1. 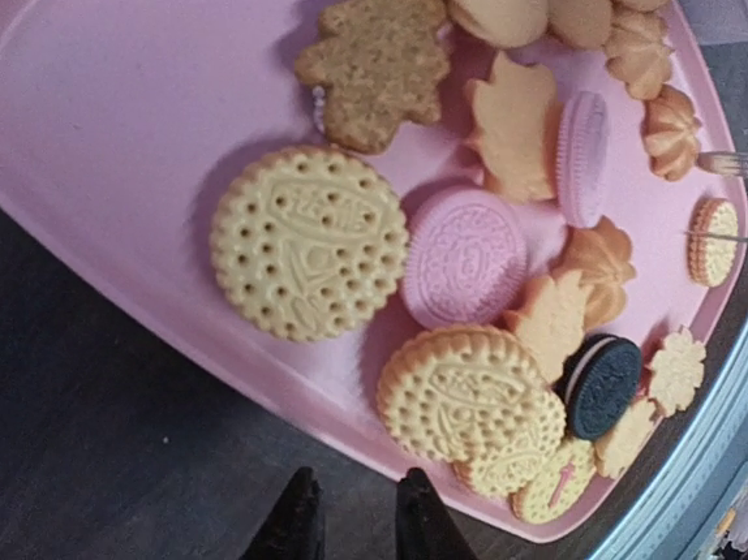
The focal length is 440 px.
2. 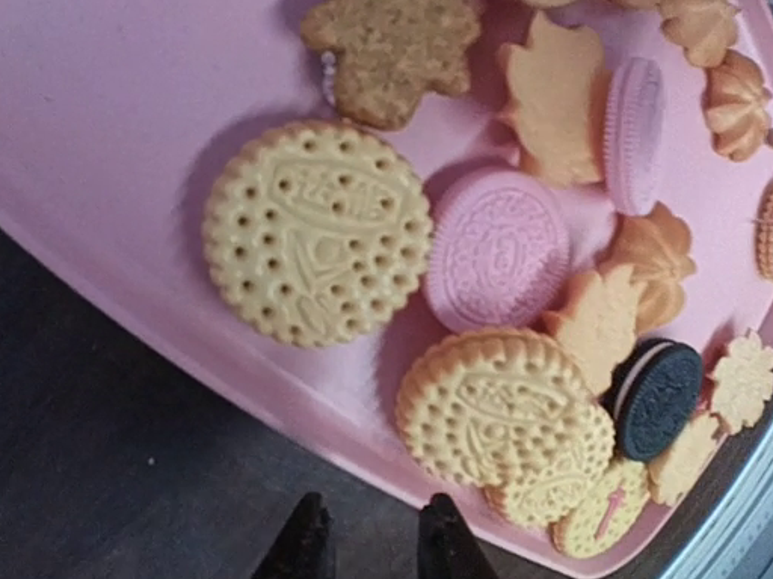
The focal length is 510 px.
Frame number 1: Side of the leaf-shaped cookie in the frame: right.
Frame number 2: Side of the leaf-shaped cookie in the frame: right.
